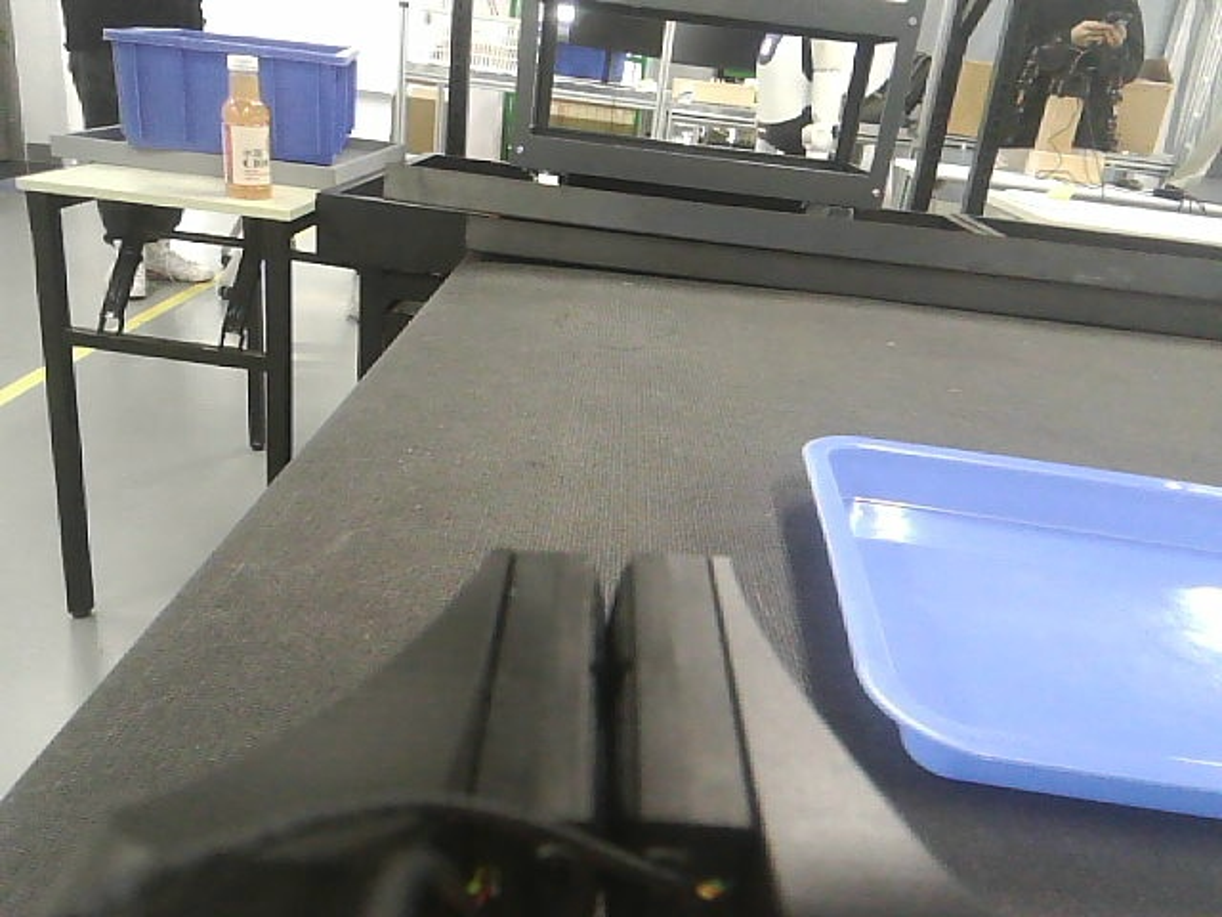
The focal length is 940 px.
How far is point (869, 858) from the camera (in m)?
0.067
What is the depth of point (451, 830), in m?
0.065
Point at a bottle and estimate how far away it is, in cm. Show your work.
Location: (245, 127)
Edge pixels: (244, 55), (248, 197)
Size in pixels = sqrt((248 - 244)^2 + (197 - 55)^2) = 142 px
True size: about 19.9 cm
Distance from the camera = focal length * true size / size in pixels = 940 * 19.9 / 142 = 131.7 cm
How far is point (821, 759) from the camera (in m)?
0.080
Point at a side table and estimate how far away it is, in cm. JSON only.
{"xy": [115, 186], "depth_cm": 137.5}
